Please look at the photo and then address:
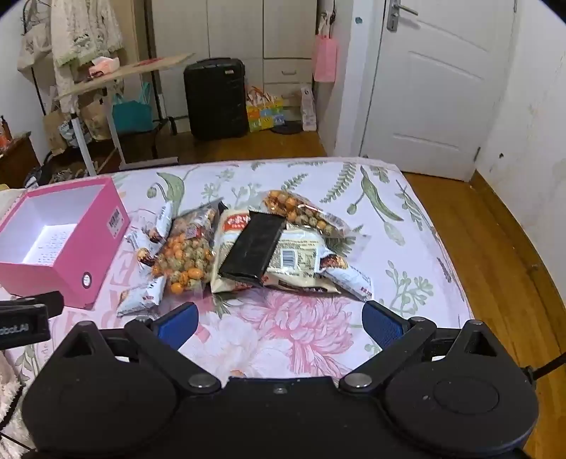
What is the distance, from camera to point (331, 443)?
3.9 cm

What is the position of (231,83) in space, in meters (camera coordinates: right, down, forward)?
(-0.278, -0.956, 1.328)

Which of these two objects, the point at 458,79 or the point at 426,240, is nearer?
the point at 426,240

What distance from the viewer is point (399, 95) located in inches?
42.10

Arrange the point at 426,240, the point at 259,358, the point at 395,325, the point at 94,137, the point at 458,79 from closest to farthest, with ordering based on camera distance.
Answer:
the point at 395,325, the point at 259,358, the point at 426,240, the point at 458,79, the point at 94,137

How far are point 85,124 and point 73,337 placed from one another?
191.7 centimetres

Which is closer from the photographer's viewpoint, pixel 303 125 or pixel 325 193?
pixel 325 193

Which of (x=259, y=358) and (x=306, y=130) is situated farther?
(x=306, y=130)

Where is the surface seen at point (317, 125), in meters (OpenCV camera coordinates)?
(0.265, -0.828, 1.669)

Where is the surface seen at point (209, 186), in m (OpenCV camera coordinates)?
(-0.143, -0.124, 0.528)

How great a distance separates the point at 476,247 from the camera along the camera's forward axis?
1054 mm

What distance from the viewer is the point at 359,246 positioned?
41.1 centimetres

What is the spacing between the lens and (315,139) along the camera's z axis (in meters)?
1.64

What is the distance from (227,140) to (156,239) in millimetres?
1415

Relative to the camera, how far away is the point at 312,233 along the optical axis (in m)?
0.38

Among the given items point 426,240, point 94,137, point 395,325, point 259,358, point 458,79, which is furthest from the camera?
point 94,137

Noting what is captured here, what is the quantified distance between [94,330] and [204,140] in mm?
1736

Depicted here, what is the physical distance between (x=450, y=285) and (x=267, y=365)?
32.3cm

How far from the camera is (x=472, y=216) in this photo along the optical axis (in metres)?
1.21

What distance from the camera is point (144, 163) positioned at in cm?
133.5

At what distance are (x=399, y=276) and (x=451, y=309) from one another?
0.10 m

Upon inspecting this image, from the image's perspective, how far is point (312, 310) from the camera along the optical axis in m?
0.34

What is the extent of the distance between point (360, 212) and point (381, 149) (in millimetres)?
1055
